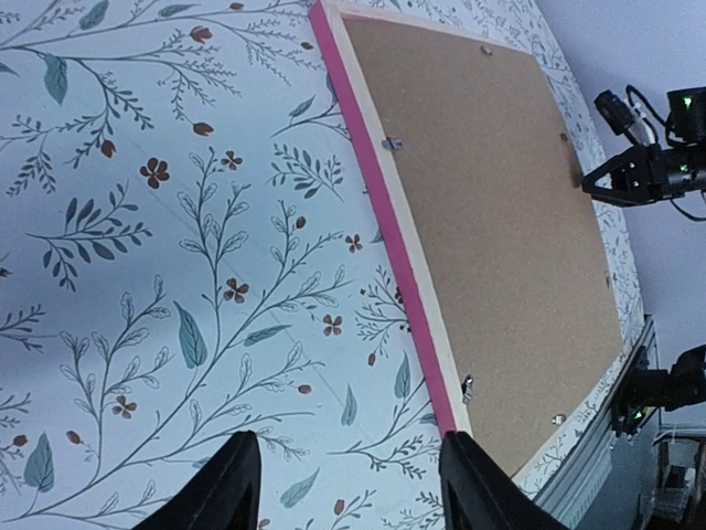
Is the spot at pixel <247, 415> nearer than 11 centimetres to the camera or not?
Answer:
nope
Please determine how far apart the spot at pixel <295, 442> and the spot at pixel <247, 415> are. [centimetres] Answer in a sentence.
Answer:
They're about 3.3 centimetres apart.
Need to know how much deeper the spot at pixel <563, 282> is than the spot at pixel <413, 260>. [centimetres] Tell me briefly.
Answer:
Roughly 11.6 centimetres.
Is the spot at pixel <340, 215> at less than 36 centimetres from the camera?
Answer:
yep
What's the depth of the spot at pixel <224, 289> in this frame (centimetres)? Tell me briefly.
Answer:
Estimated at 19.4 centimetres.
